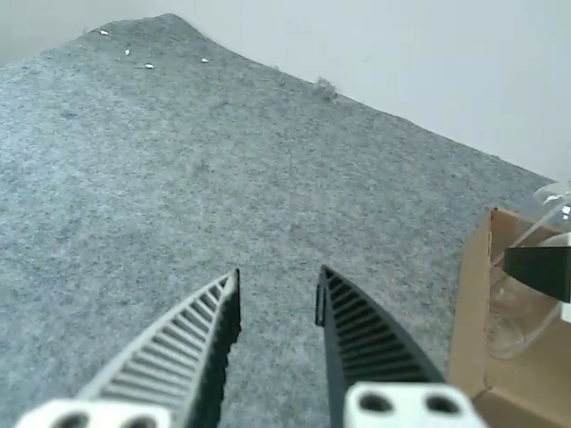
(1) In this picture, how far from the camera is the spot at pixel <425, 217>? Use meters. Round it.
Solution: about 0.34 meters
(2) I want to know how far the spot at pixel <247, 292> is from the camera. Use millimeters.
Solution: about 265 millimeters
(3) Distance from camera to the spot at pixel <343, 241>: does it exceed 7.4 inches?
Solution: yes
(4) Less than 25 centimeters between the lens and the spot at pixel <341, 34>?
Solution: no
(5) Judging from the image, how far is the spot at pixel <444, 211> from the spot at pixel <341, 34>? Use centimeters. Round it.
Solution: about 27 centimeters
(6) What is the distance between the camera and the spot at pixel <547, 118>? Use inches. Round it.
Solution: about 17 inches
